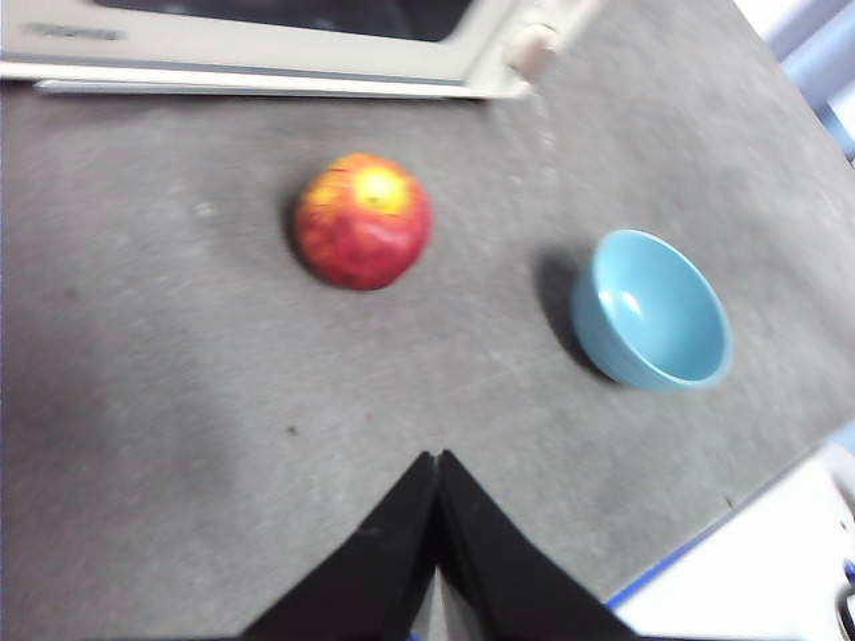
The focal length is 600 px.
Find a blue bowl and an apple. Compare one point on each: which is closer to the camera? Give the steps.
Blue bowl: pixel (648, 317), depth ~ 48.2 cm
Apple: pixel (364, 212), depth ~ 32.1 cm
Depths: 32.1 < 48.2
Answer: apple
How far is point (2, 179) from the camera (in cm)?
30.1
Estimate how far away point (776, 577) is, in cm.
43.4
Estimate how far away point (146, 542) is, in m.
0.262
